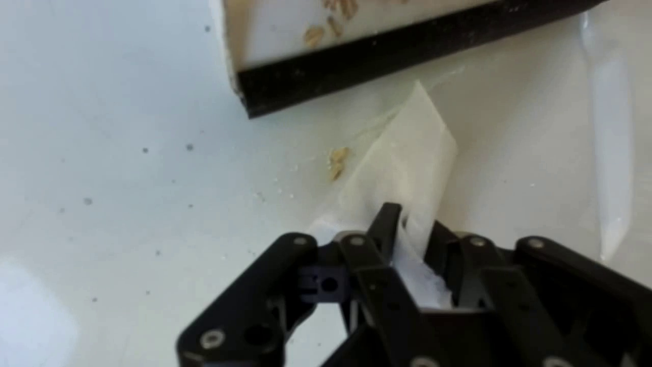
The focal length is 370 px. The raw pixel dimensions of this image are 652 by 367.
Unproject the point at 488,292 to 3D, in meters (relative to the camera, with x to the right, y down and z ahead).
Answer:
(0.040, 0.027, 0.093)

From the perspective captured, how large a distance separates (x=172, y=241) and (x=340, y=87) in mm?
87

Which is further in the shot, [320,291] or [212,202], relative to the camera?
[212,202]

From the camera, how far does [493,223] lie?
209 mm

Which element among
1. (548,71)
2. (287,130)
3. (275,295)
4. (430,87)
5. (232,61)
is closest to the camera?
(275,295)

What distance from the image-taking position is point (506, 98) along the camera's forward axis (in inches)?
7.43

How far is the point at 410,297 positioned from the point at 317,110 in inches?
3.32

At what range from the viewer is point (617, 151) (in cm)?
24.1

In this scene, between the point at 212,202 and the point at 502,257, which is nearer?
the point at 502,257

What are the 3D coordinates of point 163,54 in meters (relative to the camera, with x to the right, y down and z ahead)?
(-0.054, -0.043, 0.123)

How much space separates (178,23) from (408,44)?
8.5cm

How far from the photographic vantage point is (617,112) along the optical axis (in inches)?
9.02

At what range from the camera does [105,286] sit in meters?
0.135

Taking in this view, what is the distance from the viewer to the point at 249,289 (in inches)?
3.93

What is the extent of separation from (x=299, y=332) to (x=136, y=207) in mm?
74

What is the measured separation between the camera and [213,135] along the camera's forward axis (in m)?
0.136

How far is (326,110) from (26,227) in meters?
0.110

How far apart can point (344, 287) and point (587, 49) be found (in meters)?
0.193

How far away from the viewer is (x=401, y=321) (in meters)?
0.082

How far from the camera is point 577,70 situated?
0.205m

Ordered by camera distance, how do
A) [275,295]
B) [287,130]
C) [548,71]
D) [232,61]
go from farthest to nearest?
[548,71], [287,130], [232,61], [275,295]

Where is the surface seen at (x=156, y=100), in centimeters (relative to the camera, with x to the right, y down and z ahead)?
(-5.8, -2.8, 12.6)

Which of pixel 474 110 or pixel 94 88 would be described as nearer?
pixel 94 88
